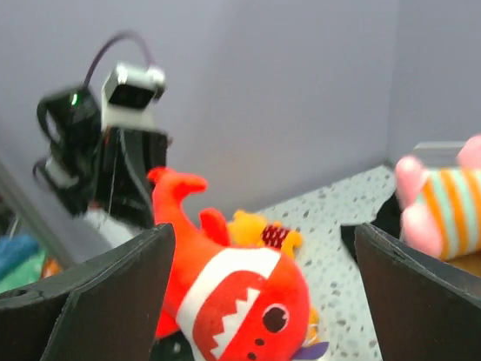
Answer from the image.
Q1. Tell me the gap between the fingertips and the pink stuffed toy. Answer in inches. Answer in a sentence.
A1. The fingertips are 8.9 inches from the pink stuffed toy.

